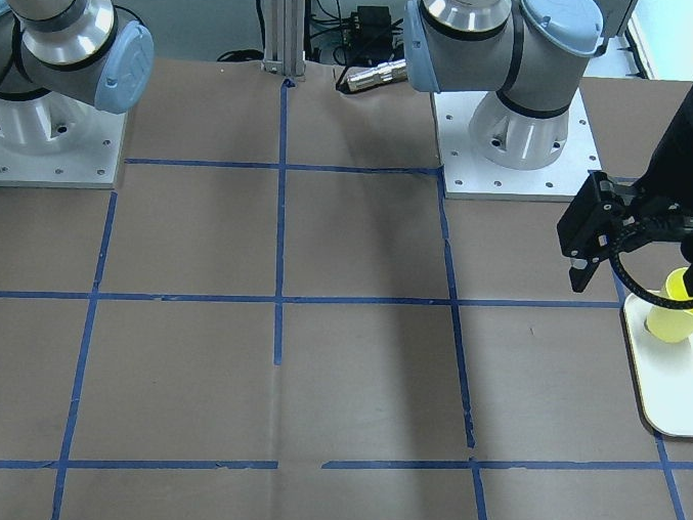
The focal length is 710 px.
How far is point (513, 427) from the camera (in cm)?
89.6
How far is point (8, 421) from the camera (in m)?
0.863
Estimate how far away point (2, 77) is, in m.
0.957
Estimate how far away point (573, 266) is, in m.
0.534
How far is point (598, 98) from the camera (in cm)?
120.7
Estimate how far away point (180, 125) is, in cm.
112.7
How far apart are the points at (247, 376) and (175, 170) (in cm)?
37.8
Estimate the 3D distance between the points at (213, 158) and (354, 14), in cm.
145.2
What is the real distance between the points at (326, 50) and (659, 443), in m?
1.762
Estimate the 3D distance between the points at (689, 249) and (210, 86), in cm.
94.9
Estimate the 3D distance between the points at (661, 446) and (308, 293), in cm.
49.5
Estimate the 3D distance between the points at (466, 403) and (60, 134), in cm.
70.9
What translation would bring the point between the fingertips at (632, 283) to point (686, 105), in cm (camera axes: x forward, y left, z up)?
-13.4, 2.4, 9.1
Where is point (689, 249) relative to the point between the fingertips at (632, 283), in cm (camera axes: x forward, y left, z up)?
-16.1, 3.5, 0.2
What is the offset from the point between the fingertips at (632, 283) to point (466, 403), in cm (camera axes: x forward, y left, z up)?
34.6, 6.6, -11.7
